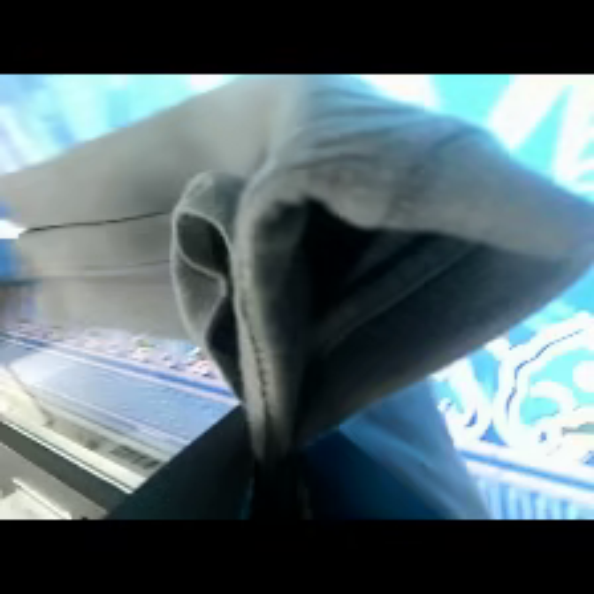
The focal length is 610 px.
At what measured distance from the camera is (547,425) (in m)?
0.310

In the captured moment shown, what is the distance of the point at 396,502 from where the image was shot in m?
0.105

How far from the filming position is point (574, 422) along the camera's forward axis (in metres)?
0.299
